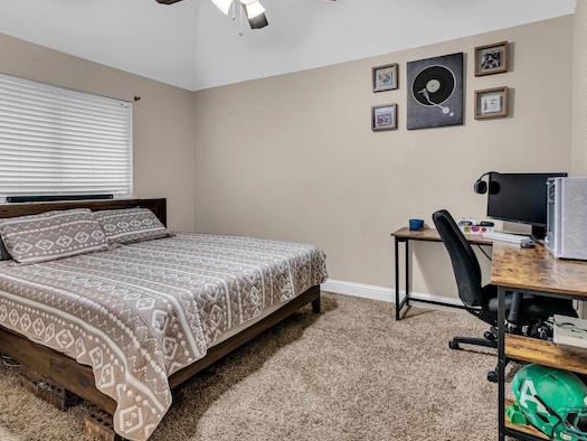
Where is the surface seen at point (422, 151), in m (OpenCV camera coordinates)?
(1.17, -0.63, 3.44)

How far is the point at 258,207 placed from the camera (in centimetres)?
439

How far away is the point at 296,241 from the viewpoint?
4.17 meters

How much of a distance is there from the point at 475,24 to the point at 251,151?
251 centimetres

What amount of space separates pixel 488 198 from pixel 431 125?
81 cm

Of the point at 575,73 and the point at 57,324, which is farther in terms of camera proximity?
the point at 575,73

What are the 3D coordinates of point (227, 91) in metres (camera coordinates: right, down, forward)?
(-0.80, -1.56, 4.48)

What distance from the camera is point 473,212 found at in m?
3.25

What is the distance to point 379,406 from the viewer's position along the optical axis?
76.7 inches

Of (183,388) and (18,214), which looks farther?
(18,214)

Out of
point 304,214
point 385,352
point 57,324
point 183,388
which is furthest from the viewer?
point 304,214

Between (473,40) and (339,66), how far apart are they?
1207 millimetres

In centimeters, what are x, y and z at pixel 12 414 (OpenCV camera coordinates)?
(-142, 98, 184)

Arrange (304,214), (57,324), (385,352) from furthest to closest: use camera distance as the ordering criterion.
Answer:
(304,214) > (385,352) > (57,324)

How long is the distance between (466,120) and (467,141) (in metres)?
0.18

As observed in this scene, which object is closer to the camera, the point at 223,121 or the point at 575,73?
the point at 575,73

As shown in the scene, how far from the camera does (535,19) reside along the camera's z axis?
9.61 feet

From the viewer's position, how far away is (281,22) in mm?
3736

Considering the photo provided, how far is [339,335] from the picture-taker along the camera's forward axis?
2.85 m

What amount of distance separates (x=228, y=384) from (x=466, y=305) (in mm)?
1471

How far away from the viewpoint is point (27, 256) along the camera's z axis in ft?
8.35

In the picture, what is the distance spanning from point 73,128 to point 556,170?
4216 mm

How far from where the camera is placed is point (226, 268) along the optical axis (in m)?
2.42
